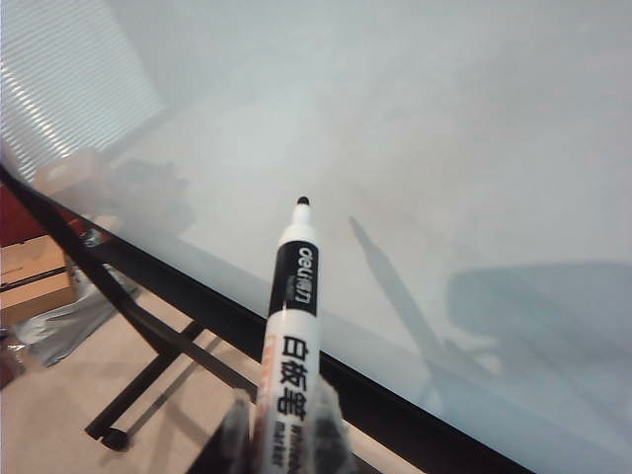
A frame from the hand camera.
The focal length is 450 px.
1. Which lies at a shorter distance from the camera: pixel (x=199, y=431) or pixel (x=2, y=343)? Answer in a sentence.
It's pixel (x=199, y=431).
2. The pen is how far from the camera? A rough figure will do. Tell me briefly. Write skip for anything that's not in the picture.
11 centimeters or so.
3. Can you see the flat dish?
no
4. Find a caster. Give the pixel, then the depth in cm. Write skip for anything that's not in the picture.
(x=114, y=434), 123 centimeters
